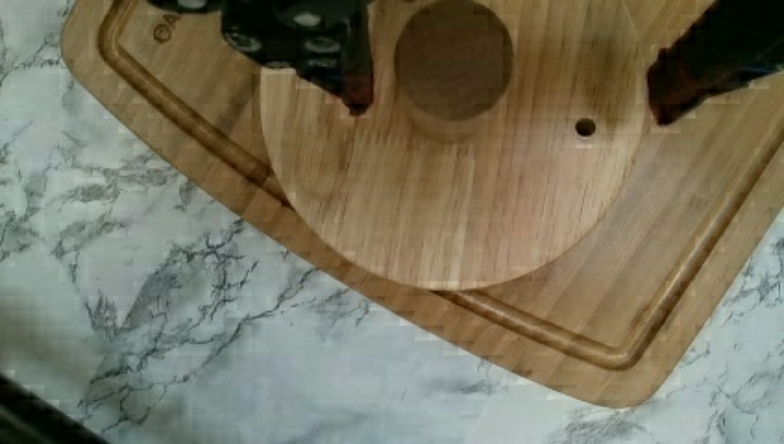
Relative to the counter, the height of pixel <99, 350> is 0.0 cm.
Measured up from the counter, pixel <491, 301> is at 1.9 cm.
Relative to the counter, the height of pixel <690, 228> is 1.9 cm.
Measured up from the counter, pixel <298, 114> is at 5.7 cm.
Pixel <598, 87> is 6.7 cm above the counter.
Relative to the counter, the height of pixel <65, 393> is 0.0 cm.
